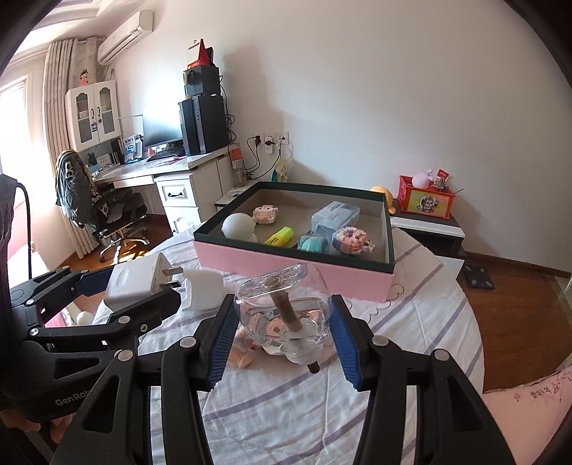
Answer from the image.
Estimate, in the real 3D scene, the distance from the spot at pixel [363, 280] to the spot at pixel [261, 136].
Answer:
137.7 centimeters
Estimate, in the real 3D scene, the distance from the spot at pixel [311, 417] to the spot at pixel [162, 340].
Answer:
18.6 centimeters
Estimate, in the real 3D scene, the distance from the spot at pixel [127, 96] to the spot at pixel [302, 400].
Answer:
260.2 centimeters
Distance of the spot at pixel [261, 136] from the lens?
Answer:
136.0 centimeters
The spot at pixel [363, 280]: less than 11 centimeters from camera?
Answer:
nope
